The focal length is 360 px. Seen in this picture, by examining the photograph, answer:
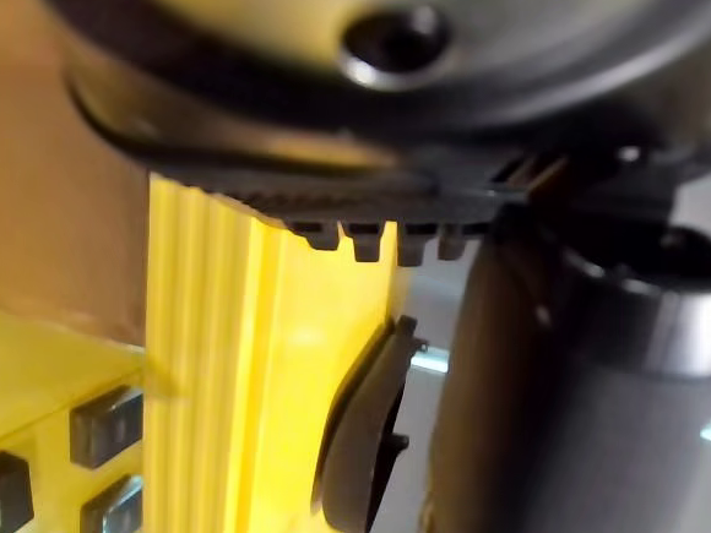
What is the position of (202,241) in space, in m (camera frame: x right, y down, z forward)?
(-0.052, -0.008, 0.131)

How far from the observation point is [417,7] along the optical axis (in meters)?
0.040

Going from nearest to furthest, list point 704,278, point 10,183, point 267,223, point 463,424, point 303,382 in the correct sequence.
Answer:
point 704,278, point 463,424, point 267,223, point 303,382, point 10,183

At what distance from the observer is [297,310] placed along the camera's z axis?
0.529ft

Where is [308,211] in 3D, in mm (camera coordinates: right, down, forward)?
(-10, -11, 78)

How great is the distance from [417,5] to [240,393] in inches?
5.46

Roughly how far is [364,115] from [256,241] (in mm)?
91

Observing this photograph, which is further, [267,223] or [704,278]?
[267,223]

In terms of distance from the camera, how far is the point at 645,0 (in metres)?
0.038

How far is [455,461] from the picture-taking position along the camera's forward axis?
0.204 ft

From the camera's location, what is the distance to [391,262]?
0.343m

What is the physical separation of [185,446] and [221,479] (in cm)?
2.1

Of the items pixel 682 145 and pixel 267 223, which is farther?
pixel 267 223

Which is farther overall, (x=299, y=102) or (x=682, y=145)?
(x=682, y=145)

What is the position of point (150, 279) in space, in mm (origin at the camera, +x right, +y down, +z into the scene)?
(-76, 5, 142)

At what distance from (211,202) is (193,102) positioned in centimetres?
8.2

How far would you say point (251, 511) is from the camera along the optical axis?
16.7 centimetres

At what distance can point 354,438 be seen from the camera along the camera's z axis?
10.41 inches

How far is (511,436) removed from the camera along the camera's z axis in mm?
50

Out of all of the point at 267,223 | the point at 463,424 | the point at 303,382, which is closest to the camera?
the point at 463,424

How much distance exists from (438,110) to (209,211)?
0.100 metres

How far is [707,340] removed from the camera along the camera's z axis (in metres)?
0.038
